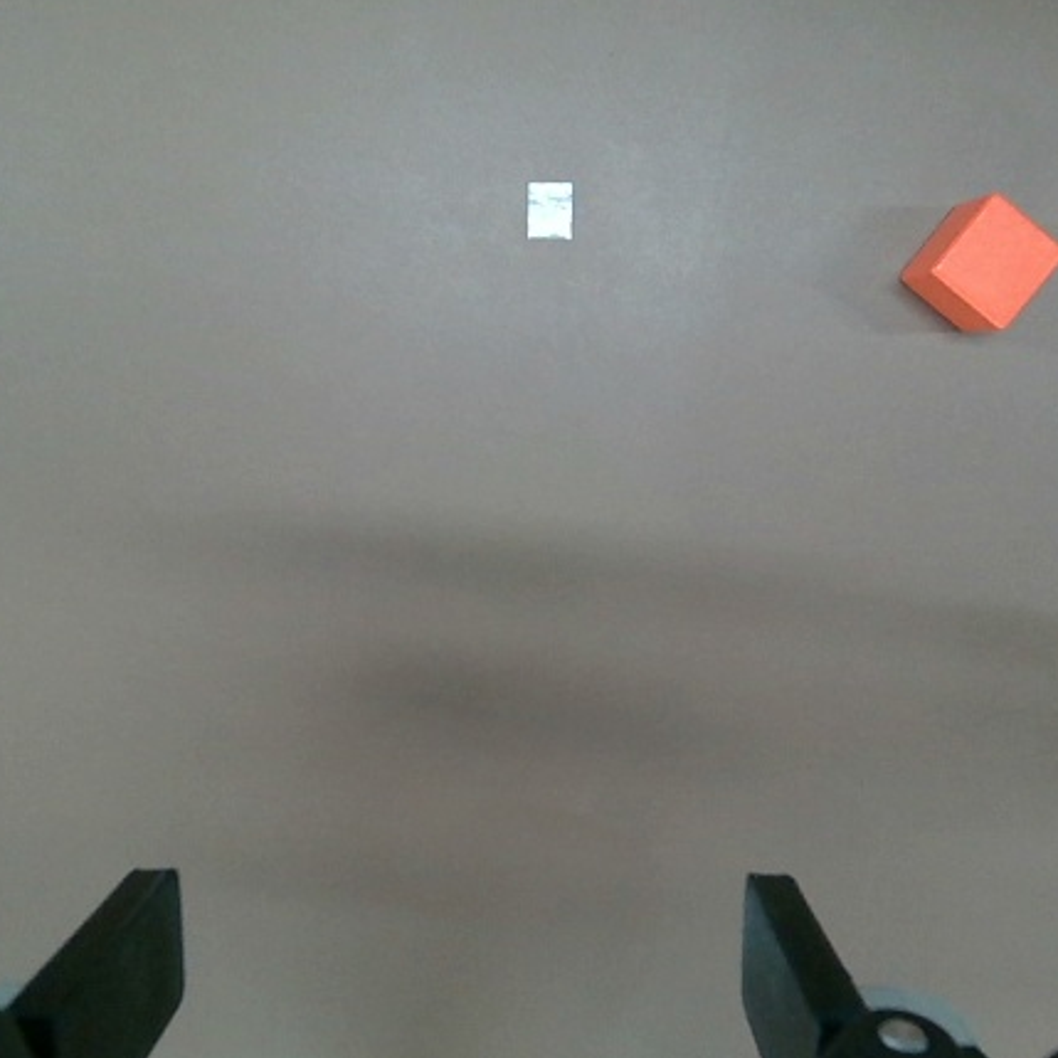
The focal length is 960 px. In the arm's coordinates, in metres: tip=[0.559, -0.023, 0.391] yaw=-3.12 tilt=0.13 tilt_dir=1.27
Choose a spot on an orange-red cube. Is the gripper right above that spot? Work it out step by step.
Orange-red cube: at (987, 257)
Going straight down, the gripper lands at: (535, 498)
Error right in the picture ~ 0.228 m
Error up in the picture ~ 0.127 m
Picture right, in the arm's axes = (cos(yaw), sin(yaw)) = (cos(-3.12), sin(-3.12)) = (-1.000, -0.022)
Picture up, in the arm's axes = (-sin(yaw), cos(yaw)) = (0.022, -1.000)
Move = error right * picture right + error up * picture up = 0.228 * (-1.000, -0.022) + 0.127 * (0.022, -1.000) = (-0.225, -0.132) m
New position = tip + move = (0.559, -0.023) + (-0.225, -0.132) = (0.334, -0.155) m
Length of the move = sqrt((-0.225)**2 + (-0.132)**2) = 0.261 m
Lined up (within 0.02 m)? 0.261 >= 0.02, so no
